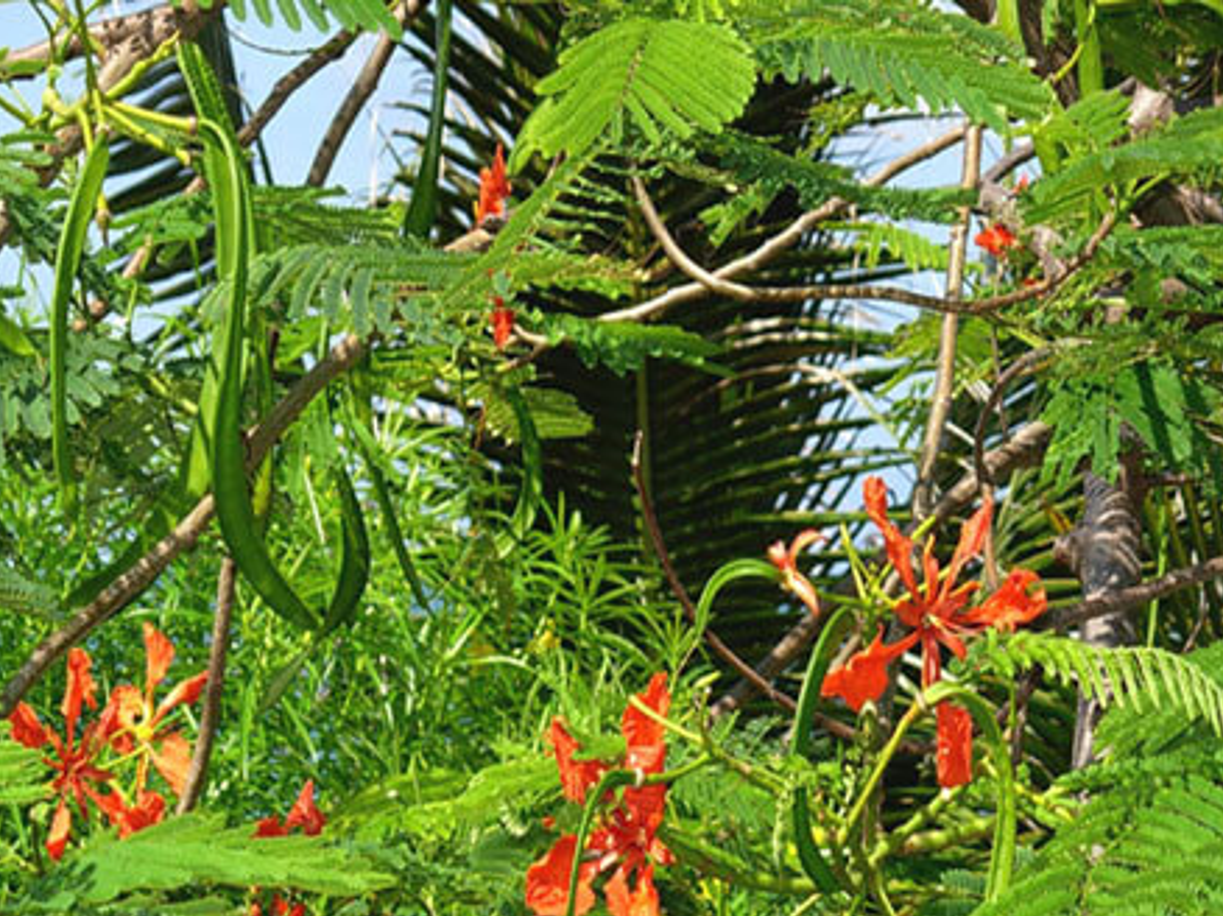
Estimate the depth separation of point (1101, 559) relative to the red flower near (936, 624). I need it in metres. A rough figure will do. 0.6 m
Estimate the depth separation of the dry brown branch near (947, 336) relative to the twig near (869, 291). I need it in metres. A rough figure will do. 0.3 m
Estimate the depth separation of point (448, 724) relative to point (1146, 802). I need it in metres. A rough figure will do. 1.3 m
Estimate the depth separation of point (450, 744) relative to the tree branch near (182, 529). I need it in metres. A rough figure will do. 1.2 m
